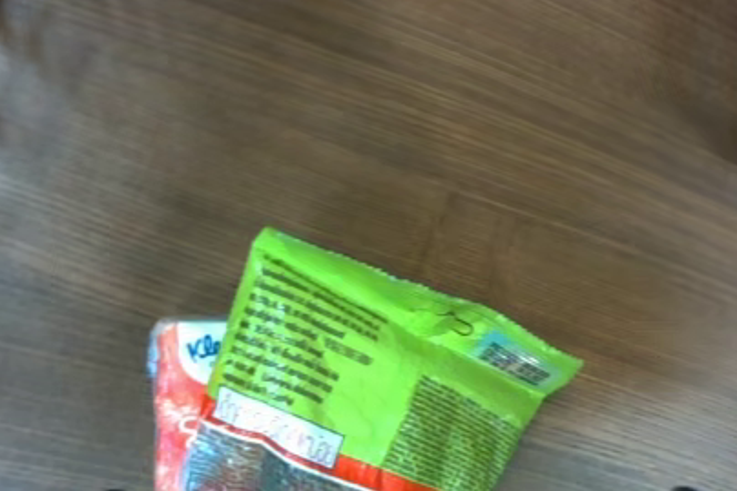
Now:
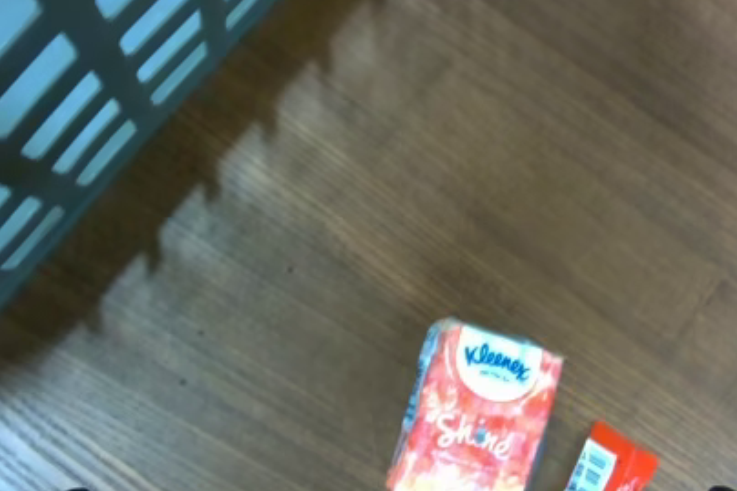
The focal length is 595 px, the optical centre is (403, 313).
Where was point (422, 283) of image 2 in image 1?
[135, 285]
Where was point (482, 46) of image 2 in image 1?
[126, 22]
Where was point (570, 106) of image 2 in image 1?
[241, 61]
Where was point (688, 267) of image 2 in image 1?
[411, 189]
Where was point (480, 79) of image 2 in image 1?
[135, 57]
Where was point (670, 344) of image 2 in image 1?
[413, 269]
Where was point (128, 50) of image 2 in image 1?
out of view
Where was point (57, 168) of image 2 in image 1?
out of view
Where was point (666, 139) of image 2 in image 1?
[353, 68]
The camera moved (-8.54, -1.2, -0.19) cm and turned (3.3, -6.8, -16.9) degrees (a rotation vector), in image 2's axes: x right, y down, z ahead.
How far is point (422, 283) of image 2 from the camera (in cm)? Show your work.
Same point in image 1: (135, 285)
Lens distortion: small
With the camera's turn undone = (135, 285) rotated by (-3.3, 6.8, 16.9) degrees = (230, 256)
Disparity in x = 230 - 422 = -192 px
Pixels from centre = 230 - 403 = -173 px
Depth = (focal length * move right - pixels from centre * move ahead) / disparity = (595 * (-8.54) - (-173) * (-0.19)) / (-192) = (-5081.3 - 32.87) / (-192) = -5114.17 / (-192) = 26.6 cm
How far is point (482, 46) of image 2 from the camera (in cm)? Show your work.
Same point in image 1: (126, 22)
Lens distortion: small
With the camera's turn undone = (126, 22) rotated by (-3.3, 6.8, 16.9) degrees = (297, 20)
Disparity in x = 297 - 482 = -185 px
Pixels from centre = 297 - 403 = -106 px
Depth = (focal length * move right - pixels from centre * move ahead) / disparity = (595 * (-8.54) - (-106) * (-0.19)) / (-185) = (-5081.3 - 20.14) / (-185) = -5101.44 / (-185) = 27.6 cm
